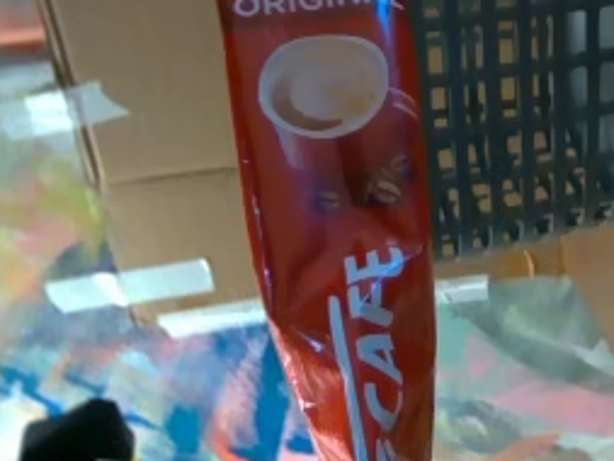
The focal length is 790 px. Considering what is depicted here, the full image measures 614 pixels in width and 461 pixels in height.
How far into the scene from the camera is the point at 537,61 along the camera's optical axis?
0.497 meters

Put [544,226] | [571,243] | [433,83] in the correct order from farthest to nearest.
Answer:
1. [571,243]
2. [544,226]
3. [433,83]

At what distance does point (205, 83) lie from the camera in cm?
98.2

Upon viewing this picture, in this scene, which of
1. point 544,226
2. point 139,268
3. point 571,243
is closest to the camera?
point 544,226

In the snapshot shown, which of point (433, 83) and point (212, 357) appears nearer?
point (433, 83)

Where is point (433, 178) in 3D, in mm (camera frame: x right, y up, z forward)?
(87, 35, 532)

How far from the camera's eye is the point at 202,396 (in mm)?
1182

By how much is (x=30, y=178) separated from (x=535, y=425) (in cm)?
81.3

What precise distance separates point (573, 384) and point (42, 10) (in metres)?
0.891

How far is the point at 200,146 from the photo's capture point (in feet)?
3.334

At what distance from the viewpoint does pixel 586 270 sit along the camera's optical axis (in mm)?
940

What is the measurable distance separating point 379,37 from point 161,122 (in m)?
0.937

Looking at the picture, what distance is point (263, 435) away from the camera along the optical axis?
1.209 m

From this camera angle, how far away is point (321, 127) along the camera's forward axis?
0.319 ft

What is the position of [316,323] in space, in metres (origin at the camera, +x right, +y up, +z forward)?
(0.001, -0.011, 0.095)

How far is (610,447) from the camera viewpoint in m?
1.201

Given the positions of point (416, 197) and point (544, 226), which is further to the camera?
point (544, 226)

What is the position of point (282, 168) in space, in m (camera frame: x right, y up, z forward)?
(-0.003, 0.008, 0.098)

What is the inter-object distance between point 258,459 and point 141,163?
502mm

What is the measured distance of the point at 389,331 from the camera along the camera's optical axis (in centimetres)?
9.4

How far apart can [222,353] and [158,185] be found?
0.875 feet

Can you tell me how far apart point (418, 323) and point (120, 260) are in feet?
3.387

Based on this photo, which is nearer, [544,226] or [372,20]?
[372,20]
